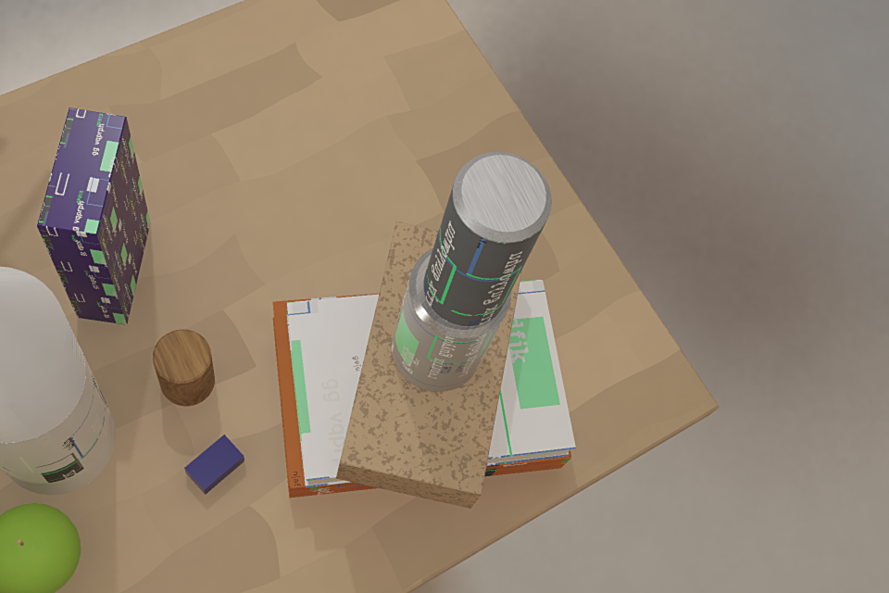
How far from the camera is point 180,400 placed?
2.900 ft

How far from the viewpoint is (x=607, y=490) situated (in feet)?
5.46

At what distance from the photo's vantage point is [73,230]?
756mm

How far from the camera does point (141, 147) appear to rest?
0.98m

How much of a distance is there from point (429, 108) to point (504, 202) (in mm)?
458

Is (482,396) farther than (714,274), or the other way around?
(714,274)

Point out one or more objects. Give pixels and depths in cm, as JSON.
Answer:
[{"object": "cylinder", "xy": [184, 367], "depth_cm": 84.6}, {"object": "block", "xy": [214, 464], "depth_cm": 86.7}]

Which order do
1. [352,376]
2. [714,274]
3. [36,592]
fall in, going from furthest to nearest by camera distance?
[714,274]
[352,376]
[36,592]

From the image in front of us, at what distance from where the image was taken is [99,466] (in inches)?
33.78

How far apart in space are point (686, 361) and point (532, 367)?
163mm

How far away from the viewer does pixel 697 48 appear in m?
1.98

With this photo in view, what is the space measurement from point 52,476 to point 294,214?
29.8 centimetres

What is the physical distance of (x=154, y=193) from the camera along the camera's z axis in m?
0.96

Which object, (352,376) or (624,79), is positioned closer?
(352,376)

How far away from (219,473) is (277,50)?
1.296 ft

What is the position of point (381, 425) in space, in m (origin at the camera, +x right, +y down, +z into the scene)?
(-0.045, 0.091, 0.803)

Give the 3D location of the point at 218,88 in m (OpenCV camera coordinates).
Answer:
(-0.201, -0.185, 1.009)

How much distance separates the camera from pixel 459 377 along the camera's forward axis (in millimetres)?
790
